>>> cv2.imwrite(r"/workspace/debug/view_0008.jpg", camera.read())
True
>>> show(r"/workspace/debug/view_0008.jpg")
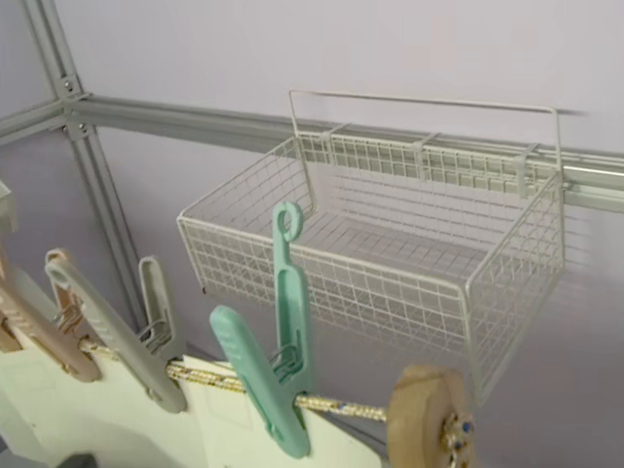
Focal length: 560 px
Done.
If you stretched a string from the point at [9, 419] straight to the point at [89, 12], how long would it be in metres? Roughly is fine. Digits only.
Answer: 0.54
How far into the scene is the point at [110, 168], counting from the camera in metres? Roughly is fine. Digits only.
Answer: 0.93
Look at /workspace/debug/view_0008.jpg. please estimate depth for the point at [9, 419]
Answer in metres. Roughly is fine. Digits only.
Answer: 0.42
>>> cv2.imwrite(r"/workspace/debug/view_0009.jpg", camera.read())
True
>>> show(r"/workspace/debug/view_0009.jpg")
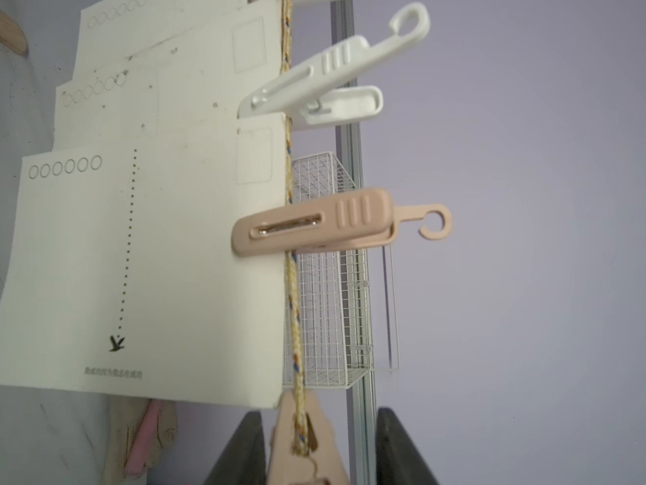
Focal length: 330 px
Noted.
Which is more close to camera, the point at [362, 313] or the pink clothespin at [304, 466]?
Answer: pink clothespin at [304, 466]
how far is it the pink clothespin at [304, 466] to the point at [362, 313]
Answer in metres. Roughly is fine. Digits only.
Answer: 0.45
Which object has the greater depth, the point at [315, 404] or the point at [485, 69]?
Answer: point at [485, 69]
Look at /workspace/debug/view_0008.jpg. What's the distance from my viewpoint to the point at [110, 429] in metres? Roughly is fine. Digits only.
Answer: 0.29
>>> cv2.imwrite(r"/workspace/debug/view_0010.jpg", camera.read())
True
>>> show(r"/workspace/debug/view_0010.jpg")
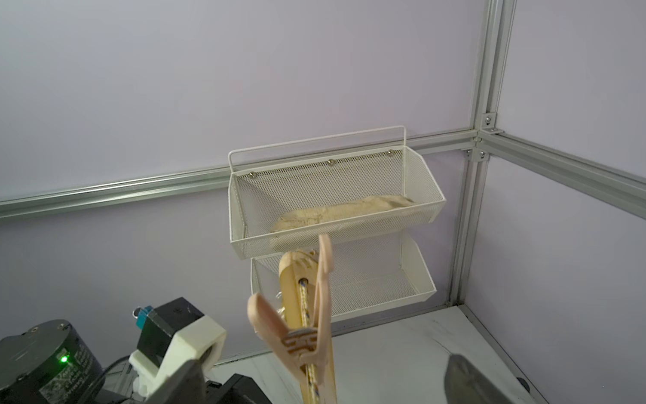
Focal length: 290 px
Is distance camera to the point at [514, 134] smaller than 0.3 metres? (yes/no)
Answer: no
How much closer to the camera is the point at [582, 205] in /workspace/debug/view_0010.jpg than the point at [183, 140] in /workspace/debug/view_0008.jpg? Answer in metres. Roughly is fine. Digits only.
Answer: 0.31
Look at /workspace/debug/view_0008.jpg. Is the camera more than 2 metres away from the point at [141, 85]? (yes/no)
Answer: no
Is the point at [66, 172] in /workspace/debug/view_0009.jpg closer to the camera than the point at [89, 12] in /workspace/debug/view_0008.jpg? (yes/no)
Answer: yes
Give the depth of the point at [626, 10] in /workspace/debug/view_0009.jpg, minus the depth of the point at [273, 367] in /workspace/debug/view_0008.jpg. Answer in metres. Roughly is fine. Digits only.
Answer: 0.31
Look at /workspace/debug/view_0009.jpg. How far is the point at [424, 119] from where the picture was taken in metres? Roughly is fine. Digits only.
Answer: 0.56
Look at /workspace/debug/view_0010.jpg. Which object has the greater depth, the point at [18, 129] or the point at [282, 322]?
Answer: point at [18, 129]
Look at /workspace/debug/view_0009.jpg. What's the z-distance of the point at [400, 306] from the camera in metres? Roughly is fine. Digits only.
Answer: 0.52
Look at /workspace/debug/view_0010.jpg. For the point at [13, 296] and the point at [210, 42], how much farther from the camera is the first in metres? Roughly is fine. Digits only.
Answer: 0.09
